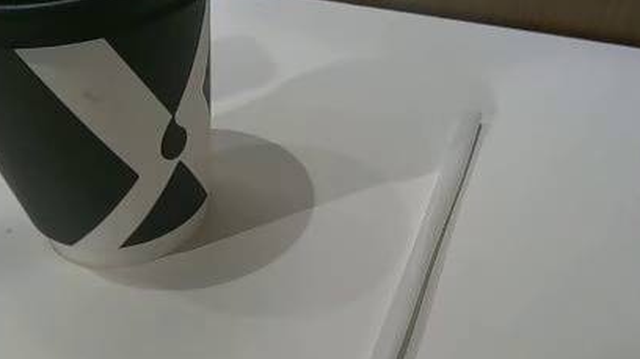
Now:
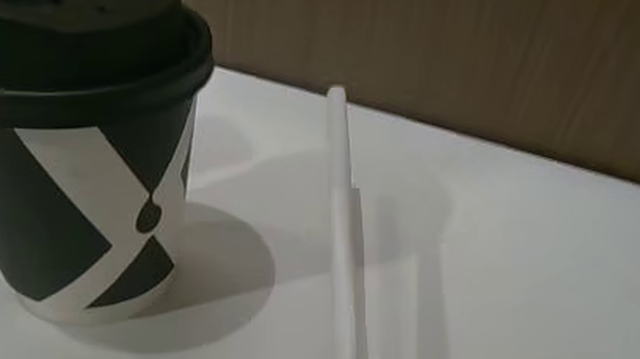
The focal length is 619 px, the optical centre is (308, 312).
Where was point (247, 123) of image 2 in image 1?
[268, 42]
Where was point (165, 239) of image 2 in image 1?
[194, 164]
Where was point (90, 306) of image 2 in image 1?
[124, 245]
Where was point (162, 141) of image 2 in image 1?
[177, 52]
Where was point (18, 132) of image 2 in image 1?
[19, 53]
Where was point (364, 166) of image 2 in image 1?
[398, 74]
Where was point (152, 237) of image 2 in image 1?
[180, 163]
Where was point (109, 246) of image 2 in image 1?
[135, 177]
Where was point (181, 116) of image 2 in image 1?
[195, 20]
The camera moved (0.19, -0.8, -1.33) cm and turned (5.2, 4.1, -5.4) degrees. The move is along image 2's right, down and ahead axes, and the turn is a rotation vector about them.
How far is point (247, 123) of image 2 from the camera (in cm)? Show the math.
Match in image 1: (268, 42)
Lens distortion: small
Corrected for the turn = (268, 42) rotated by (-5.2, -4.1, 5.4) degrees = (248, 101)
Disparity in y = 101 − 123 = -22 px
Pixels from centre = 101 − 312 = -211 px
Depth = (focal length × move down − pixels from centre × move ahead) / disparity = (619 × (-0.8) − (-211) × (-1.33)) / (-22) = (-495.2 − 280.63) / (-22) = -775.83 / (-22) = 35.3 cm
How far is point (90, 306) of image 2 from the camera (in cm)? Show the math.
Match in image 1: (124, 245)
Lens distortion: small
Corrected for the turn = (124, 245) rotated by (-5.2, -4.1, 5.4) degrees = (81, 281)
Disparity in y = 281 − 306 = -25 px
Pixels from centre = 281 − 312 = -31 px
Depth = (focal length × move down − pixels from centre × move ahead) / disparity = (619 × (-0.8) − (-31) × (-1.33)) / (-25) = (-495.2 − 41.23) / (-25) = -536.43 / (-25) = 21.5 cm
